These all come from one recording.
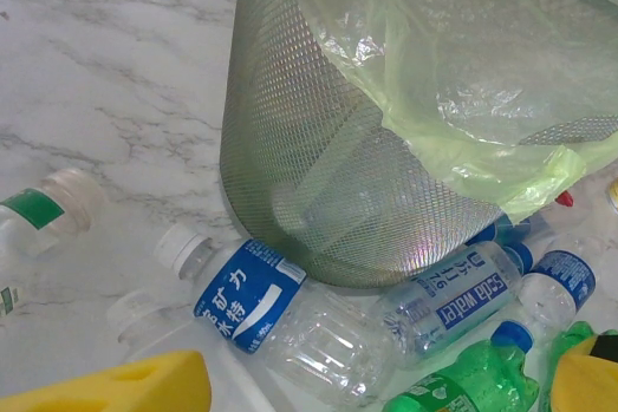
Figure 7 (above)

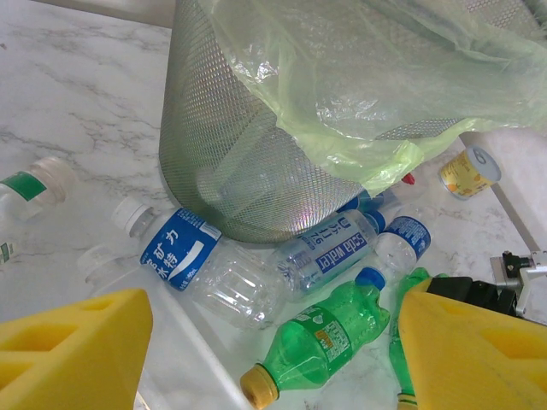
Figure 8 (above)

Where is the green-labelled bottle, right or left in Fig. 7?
Left.
